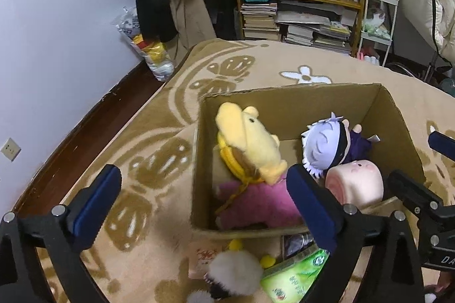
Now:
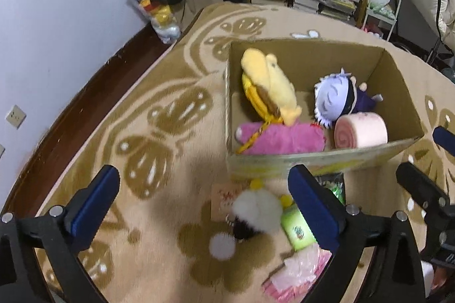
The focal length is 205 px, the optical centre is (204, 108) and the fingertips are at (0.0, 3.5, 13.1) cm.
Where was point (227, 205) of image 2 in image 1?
[205, 264]
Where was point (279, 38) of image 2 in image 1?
[260, 89]
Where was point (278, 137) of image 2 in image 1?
[256, 200]
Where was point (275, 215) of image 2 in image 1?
[254, 278]
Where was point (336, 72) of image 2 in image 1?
[326, 117]
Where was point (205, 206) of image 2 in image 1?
[183, 263]
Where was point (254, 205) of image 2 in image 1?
[230, 269]
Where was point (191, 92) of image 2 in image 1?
[171, 144]
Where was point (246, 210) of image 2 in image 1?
[221, 273]
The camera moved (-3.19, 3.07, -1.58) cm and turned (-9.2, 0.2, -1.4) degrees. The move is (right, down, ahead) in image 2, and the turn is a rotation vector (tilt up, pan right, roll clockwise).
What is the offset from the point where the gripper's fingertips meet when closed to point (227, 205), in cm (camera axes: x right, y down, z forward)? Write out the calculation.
In image 1: (205, 264)
Lens distortion: too large to triangulate
Depth by eye ~ 23.5 cm
Right of the camera ~ 2.9 cm
Down from the camera ~ 12.2 cm
Offset = (right, down, depth) - fingertips = (2.9, 12.2, 23.5) - (0.0, 3.5, 13.1) = (2.9, 8.7, 10.4) cm
Is that point where the fingertips would close? no
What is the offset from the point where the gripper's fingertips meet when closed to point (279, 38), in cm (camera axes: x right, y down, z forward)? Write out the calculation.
In image 1: (260, 89)
Lens distortion: too large to triangulate
Depth by eye ~ 22.7 cm
Right of the camera ~ 9.2 cm
Down from the camera ~ -8.4 cm
Offset = (right, down, depth) - fingertips = (9.2, -8.4, 22.7) - (0.0, 3.5, 13.1) = (9.2, -11.9, 9.6) cm
Is that point where the fingertips would close? no
